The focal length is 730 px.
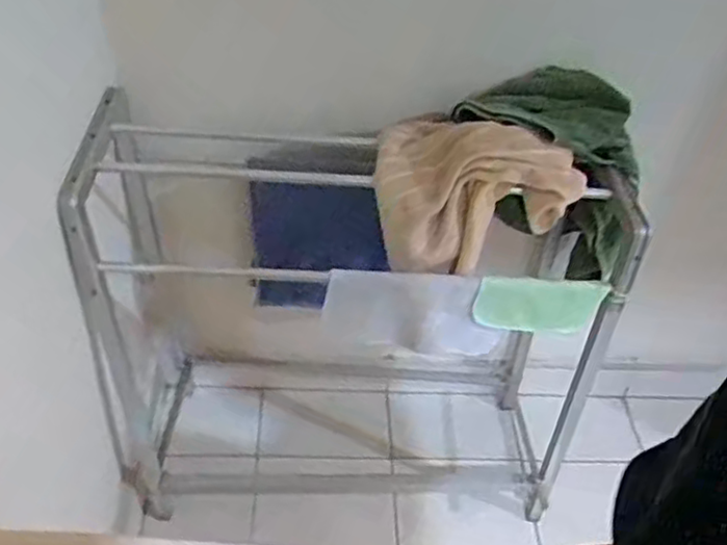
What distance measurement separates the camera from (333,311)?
117.3cm

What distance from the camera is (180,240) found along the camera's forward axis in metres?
1.521

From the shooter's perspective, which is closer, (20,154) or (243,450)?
(20,154)

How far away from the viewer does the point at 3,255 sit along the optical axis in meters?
1.506

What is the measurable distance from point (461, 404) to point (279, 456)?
1.564ft

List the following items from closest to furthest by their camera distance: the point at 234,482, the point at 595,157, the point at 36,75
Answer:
the point at 595,157 < the point at 36,75 < the point at 234,482

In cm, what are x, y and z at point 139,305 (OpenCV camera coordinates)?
(-49.3, 7.2, 161.4)

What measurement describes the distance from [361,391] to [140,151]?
2.672 ft

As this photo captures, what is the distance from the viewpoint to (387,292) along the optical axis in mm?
1127

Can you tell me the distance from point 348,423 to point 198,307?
0.471m

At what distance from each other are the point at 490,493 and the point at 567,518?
289 millimetres

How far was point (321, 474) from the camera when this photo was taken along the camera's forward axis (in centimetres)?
159.8

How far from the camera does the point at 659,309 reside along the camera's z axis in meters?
1.702

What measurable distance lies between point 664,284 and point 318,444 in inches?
34.71

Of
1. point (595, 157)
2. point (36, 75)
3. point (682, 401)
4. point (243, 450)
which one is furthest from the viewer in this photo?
point (682, 401)

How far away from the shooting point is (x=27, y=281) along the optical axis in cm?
156.9

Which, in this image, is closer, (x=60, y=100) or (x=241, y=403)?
(x=60, y=100)

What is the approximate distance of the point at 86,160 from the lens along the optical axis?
104.3 cm

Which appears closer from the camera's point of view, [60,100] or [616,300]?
[616,300]

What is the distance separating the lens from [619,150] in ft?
3.744

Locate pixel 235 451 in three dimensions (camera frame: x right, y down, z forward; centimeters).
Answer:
(-30.0, 42.1, 171.5)

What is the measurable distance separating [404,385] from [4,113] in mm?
1068

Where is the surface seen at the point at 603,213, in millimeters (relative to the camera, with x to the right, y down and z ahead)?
(375, -92, 1141)
